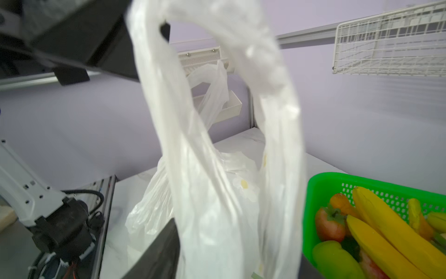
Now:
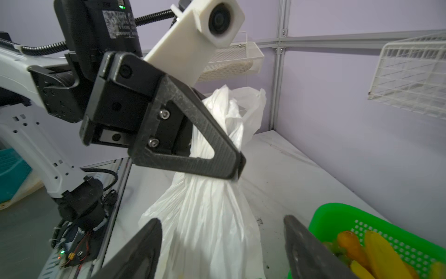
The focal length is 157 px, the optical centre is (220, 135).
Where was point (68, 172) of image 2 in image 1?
[42, 194]
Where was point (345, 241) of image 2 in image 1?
[337, 202]
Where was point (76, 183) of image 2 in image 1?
[53, 207]
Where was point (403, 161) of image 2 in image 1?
[369, 127]
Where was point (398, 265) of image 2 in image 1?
[384, 207]
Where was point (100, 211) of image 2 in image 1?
[86, 235]
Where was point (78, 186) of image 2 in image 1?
[55, 210]
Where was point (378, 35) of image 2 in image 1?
[330, 25]
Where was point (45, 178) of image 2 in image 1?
[14, 204]
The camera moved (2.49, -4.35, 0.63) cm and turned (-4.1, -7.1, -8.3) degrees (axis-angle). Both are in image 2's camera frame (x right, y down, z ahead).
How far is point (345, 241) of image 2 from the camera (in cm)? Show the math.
Same point in image 1: (337, 202)
Lens distortion: small, but non-square pixels can throw off triangulation
Depth ≈ 30.0 cm
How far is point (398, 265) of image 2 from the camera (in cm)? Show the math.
Same point in image 1: (384, 207)
Lens distortion: small, but non-square pixels can throw off triangulation
Depth ≈ 23.3 cm
